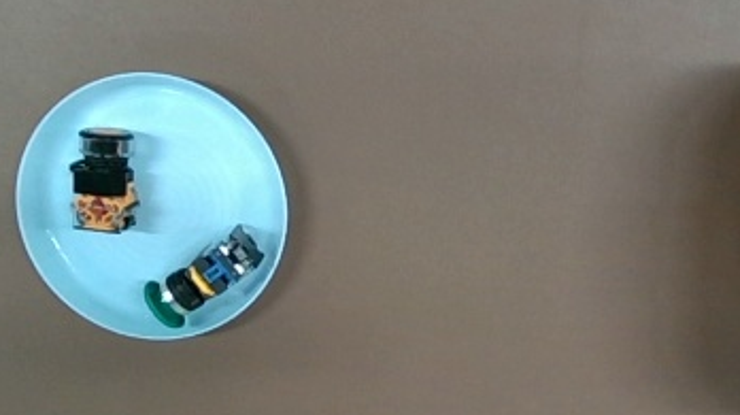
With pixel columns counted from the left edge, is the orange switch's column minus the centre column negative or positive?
negative
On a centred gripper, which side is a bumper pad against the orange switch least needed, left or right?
right
